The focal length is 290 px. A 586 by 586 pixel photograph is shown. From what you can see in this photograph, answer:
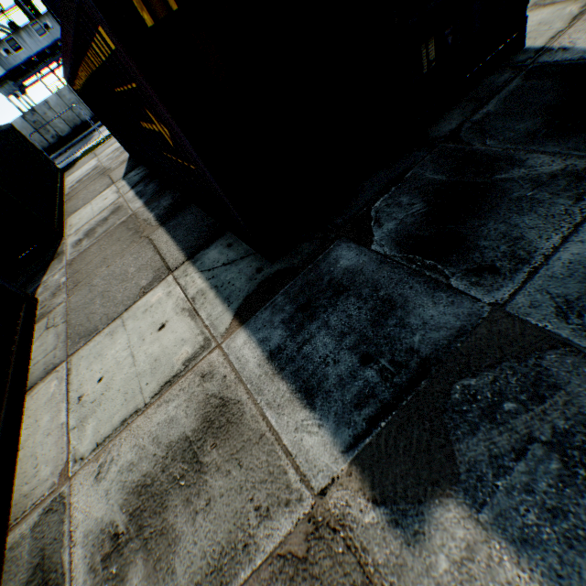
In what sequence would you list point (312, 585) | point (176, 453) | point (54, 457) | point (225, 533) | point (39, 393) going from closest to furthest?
point (312, 585) → point (225, 533) → point (176, 453) → point (54, 457) → point (39, 393)

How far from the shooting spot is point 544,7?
16.8ft

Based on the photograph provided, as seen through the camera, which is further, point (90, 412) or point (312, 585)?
point (90, 412)

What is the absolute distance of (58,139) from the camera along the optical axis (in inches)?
1116

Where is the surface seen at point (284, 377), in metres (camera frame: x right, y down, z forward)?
(-0.08, 0.81, 2.79)

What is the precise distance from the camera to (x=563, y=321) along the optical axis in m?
2.11

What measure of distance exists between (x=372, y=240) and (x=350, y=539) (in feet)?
8.97

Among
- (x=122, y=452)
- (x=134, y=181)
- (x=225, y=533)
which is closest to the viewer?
(x=225, y=533)

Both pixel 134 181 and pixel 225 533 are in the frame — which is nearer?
pixel 225 533

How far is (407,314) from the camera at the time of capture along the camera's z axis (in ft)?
8.70

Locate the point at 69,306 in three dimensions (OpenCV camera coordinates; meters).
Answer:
(-4.41, 0.26, 5.77)

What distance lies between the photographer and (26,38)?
87.8ft

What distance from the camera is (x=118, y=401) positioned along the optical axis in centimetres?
353

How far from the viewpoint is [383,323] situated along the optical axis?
8.86ft

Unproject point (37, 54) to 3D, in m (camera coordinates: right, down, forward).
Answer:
(-24.03, -22.40, 27.52)

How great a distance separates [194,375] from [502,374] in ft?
9.41

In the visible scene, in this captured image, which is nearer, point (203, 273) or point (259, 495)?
point (259, 495)

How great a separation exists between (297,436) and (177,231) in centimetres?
477

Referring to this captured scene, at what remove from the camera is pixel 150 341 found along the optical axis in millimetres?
3982

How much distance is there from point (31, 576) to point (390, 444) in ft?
11.2

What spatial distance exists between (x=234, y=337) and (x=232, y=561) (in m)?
1.92

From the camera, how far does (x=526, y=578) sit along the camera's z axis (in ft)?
4.90

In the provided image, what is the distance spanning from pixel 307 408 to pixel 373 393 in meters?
0.57
